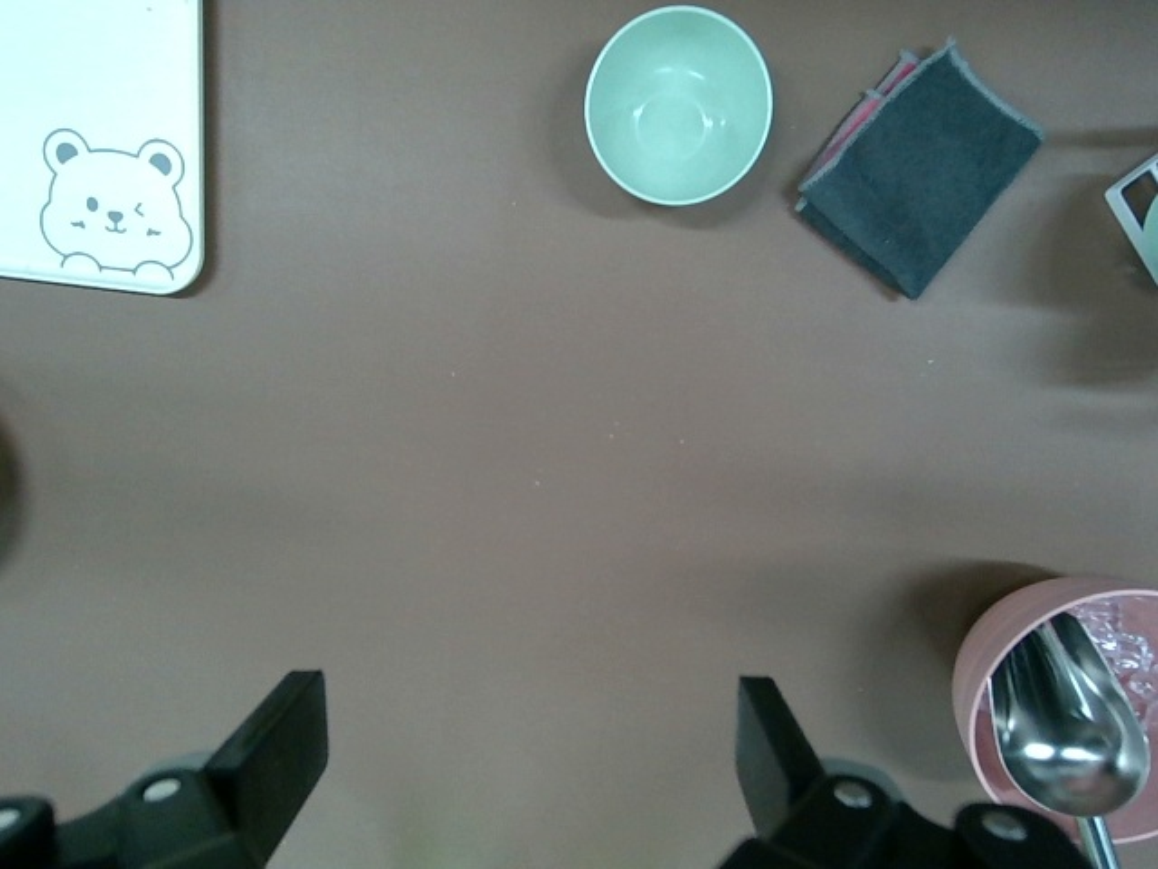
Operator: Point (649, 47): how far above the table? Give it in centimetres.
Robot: Measured up from the table, point (649, 47) is at 3.5 cm.
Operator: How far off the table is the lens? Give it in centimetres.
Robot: The lens's height over the table is 53.5 cm.
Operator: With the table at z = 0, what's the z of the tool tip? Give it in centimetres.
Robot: The tool tip's height over the table is 38.8 cm.
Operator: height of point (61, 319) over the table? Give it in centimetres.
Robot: Point (61, 319) is 0.0 cm above the table.
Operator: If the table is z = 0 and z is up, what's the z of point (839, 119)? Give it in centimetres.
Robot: Point (839, 119) is 0.0 cm above the table.
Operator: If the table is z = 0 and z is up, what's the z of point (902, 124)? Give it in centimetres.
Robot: Relative to the table, the height of point (902, 124) is 1.6 cm.
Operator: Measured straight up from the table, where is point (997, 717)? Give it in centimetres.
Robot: Relative to the table, the height of point (997, 717) is 5.3 cm.
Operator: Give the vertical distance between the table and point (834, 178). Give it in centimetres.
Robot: Relative to the table, the height of point (834, 178) is 2.2 cm.
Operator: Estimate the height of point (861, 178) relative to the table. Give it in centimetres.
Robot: Point (861, 178) is 1.9 cm above the table.
